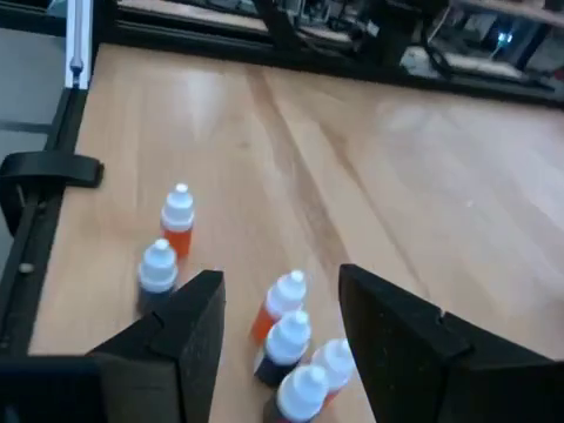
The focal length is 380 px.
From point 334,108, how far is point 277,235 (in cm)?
22.6

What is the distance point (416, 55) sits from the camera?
565 mm

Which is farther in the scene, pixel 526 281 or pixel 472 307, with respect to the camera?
pixel 526 281

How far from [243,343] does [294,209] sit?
0.385 feet

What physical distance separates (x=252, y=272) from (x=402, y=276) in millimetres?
106

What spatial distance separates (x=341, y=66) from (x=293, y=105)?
0.129 m

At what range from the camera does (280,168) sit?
31.9 centimetres

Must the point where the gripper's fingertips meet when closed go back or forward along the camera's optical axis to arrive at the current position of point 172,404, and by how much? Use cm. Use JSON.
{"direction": "back", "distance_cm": 5.4}

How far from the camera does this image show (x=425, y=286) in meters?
0.266

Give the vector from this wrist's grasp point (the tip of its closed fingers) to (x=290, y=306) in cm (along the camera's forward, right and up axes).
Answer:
(6.7, 0.4, -2.4)

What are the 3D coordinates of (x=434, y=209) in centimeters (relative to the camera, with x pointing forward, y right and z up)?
(33.9, 12.9, 0.1)

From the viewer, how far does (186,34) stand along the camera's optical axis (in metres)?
0.429

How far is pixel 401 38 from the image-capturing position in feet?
1.653

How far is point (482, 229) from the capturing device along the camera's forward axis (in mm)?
337

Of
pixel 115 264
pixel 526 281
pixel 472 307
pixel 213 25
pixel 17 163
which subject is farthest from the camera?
pixel 213 25

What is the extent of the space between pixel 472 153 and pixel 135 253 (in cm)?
38.7

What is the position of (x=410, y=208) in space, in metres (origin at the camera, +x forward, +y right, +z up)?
(0.331, 0.107, 0.002)

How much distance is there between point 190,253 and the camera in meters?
0.228

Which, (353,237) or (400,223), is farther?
(400,223)

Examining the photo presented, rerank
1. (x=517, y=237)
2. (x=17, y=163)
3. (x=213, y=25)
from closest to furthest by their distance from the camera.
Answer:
(x=17, y=163)
(x=517, y=237)
(x=213, y=25)

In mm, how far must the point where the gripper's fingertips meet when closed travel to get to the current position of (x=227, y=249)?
134

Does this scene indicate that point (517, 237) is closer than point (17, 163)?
No

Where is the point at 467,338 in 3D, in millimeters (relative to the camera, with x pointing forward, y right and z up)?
(67, 31, -22)

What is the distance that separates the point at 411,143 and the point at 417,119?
70 mm

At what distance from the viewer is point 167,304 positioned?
77mm

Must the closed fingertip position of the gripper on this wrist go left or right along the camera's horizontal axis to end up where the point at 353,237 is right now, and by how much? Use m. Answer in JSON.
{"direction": "right", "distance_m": 0.050}

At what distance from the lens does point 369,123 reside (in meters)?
0.428
